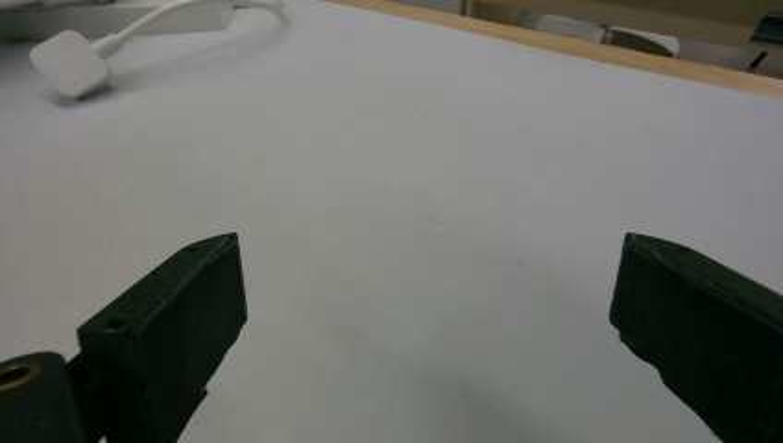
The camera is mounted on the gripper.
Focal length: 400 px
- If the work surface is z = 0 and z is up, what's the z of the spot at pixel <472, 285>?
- About 0.000 m
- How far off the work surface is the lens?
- About 0.138 m
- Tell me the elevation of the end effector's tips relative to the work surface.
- About 0.054 m
